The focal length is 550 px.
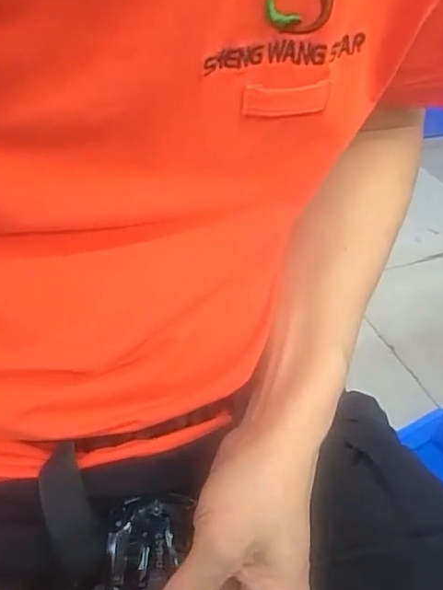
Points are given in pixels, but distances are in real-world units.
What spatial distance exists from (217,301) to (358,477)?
14.6cm

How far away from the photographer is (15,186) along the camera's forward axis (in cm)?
22.8

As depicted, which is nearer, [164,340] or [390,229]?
[164,340]

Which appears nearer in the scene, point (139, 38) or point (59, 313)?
point (139, 38)

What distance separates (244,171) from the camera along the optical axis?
0.851 ft

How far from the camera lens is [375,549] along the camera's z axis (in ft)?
1.018

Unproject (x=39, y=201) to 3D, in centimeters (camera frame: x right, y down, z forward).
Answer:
(-7.9, -4.0, 23.6)

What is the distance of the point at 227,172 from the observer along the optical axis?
0.257m

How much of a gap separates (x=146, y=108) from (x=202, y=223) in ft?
0.204

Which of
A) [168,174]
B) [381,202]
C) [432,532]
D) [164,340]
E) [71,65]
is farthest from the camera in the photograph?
[381,202]

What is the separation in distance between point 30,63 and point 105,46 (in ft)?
0.088

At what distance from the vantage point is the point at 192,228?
0.876ft

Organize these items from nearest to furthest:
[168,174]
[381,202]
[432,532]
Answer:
[168,174]
[432,532]
[381,202]

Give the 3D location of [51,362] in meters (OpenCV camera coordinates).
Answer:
(-0.083, 0.033, 0.263)

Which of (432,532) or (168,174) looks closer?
(168,174)

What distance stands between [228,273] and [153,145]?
7.6 centimetres

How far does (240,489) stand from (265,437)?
0.031 meters

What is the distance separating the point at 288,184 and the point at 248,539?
6.74 inches

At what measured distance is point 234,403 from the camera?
0.340 metres

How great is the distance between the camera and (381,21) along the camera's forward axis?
241 mm

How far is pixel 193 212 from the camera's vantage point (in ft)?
0.863

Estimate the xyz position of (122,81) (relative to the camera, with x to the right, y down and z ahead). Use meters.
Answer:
(-0.038, -0.080, 0.213)

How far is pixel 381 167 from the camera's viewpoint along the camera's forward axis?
37.2cm
